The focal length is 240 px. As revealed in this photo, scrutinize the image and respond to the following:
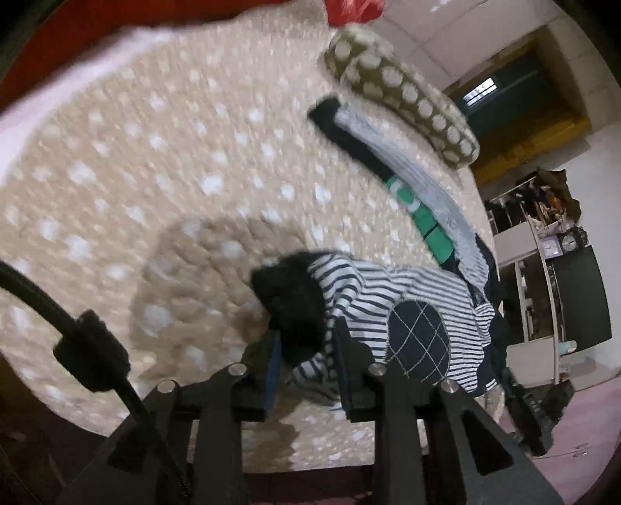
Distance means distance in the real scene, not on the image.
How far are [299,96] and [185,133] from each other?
0.515ft

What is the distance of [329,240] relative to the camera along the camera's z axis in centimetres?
18.1

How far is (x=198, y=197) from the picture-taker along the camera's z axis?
5.30 inches

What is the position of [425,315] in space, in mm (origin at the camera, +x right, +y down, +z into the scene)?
(98, 45, 181)

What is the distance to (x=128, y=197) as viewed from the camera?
0.105 m

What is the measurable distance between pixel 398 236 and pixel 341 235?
0.259 ft

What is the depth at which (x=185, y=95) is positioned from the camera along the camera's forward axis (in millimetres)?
148

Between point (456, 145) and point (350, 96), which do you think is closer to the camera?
point (350, 96)

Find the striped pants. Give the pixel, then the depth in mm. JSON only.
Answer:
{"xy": [408, 303], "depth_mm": 175}

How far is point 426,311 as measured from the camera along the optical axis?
184mm

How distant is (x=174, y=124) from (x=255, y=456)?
23.4 cm

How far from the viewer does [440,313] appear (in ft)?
0.643

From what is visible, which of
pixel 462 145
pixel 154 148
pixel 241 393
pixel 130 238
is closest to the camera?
pixel 241 393

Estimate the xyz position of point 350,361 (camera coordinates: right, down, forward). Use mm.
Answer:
(15, 36, 80)

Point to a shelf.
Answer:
(519,242)

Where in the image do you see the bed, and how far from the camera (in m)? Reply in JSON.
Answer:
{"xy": [155, 175], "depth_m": 0.121}

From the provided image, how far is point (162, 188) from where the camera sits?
12.1cm

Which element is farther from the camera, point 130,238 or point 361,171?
point 361,171

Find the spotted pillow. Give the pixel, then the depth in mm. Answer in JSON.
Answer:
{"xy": [404, 93], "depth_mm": 317}

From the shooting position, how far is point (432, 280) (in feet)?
0.683

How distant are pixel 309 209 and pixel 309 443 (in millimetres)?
174
